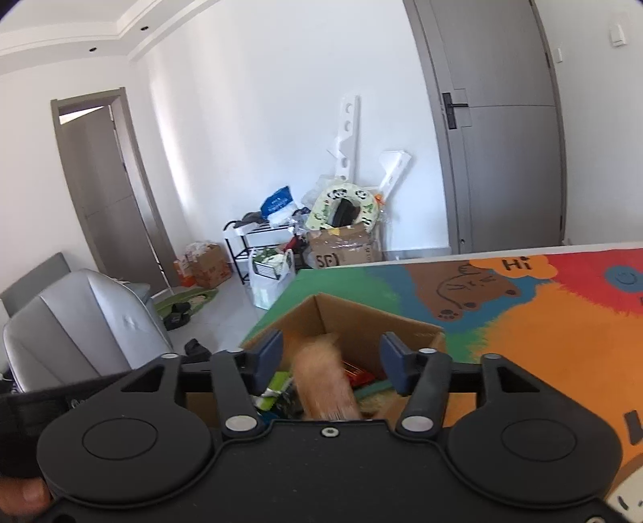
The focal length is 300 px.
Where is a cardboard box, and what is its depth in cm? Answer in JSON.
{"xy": [342, 246], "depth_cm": 177.2}
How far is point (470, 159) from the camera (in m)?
1.610
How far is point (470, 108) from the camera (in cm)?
146.6
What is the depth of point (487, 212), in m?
1.723
